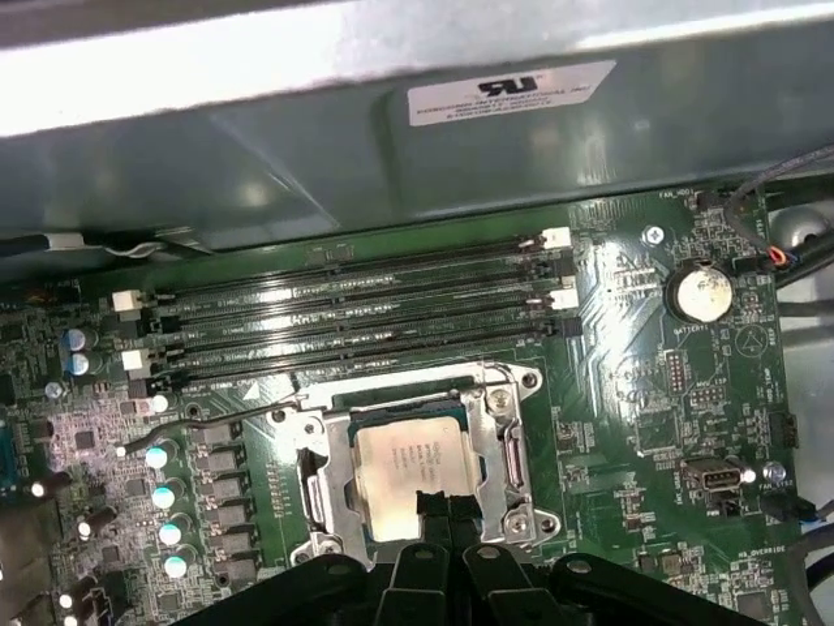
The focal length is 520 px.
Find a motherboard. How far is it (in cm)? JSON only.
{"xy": [230, 417], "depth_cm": 19.3}
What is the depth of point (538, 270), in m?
0.181
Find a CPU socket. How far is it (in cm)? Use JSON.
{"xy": [378, 440], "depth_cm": 18.7}
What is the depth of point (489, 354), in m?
0.193
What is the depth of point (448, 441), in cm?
18.6
